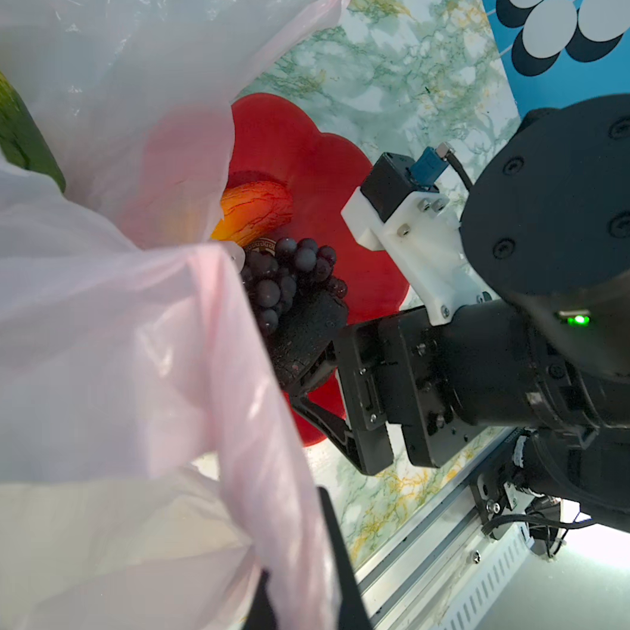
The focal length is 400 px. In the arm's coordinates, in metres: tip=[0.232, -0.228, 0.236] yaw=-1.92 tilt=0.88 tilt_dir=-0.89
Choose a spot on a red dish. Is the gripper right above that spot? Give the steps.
Red dish: at (297, 156)
Where the gripper would land: (125, 433)
Offset right in the image ≈ 0.114 m
Offset up in the image ≈ 0.217 m
Image right, in the arm's axes = (cos(yaw), sin(yaw)) = (cos(-1.92), sin(-1.92)) = (-0.342, -0.940)
Image up, in the arm's axes = (-sin(yaw), cos(yaw)) = (0.940, -0.342)
Move = offset right * image right + offset up * image up = 0.114 * (-0.342, -0.940) + 0.217 * (0.940, -0.342) = (0.165, -0.181) m
Target = tip + move = (0.232, -0.228) + (0.165, -0.181) = (0.397, -0.409) m
Length of the move = sqrt(0.165^2 + (-0.181)^2) = 0.245 m
Lined up (within 0.02 m)? 0.245 >= 0.02, so no
